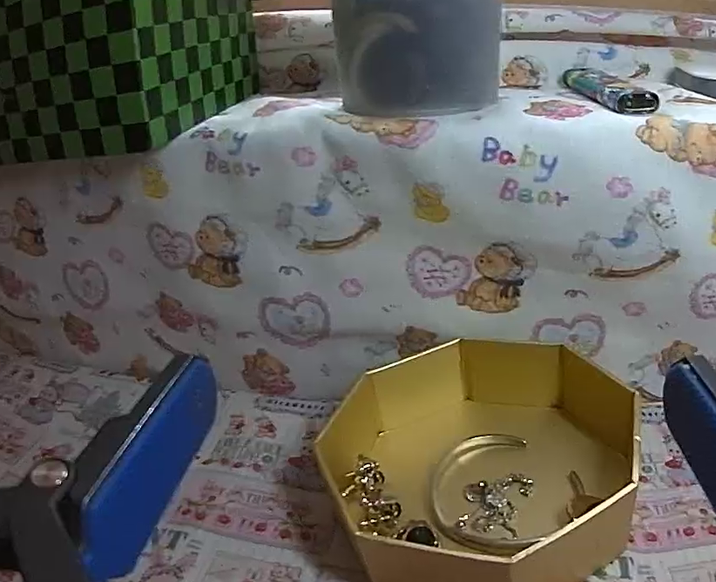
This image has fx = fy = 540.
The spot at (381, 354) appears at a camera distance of 0.263 meters.
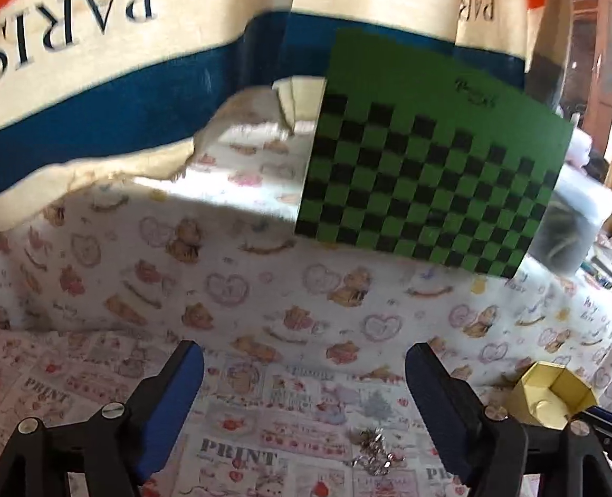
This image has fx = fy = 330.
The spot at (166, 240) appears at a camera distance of 0.233 meters.
